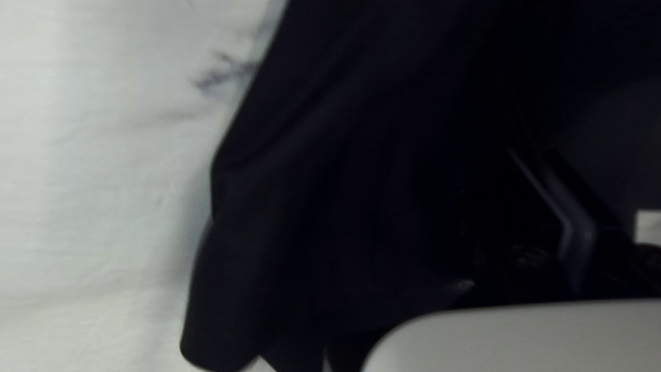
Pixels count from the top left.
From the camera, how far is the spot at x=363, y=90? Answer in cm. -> approx. 16 centimetres
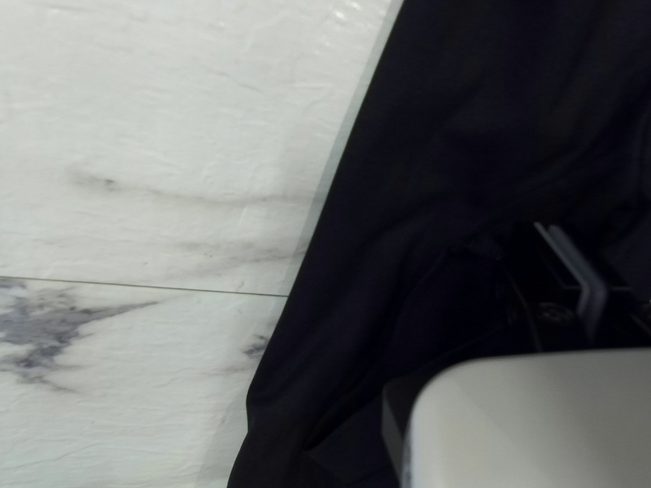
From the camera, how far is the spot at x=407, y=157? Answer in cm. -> approx. 18 centimetres
